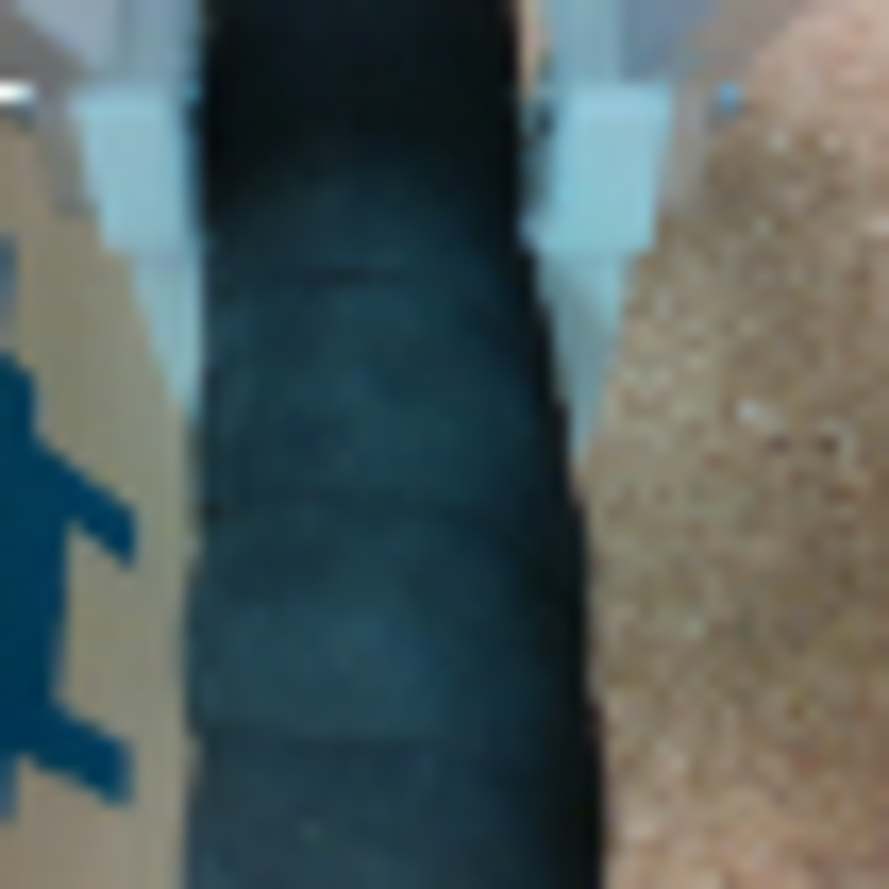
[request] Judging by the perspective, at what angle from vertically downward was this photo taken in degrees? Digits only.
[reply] 34
